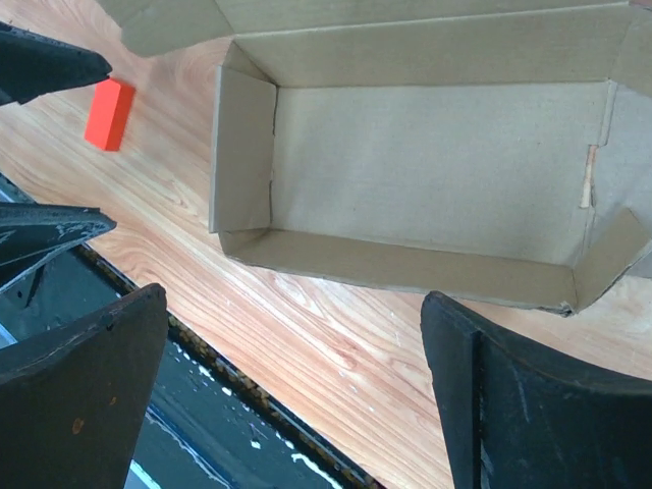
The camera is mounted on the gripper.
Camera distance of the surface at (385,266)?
9.0 in
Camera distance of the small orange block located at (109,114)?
12.2 in
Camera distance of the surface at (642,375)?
8.4 in
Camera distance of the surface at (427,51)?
8.2 in
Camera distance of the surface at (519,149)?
8.8 in
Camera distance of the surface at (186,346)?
13.1 in
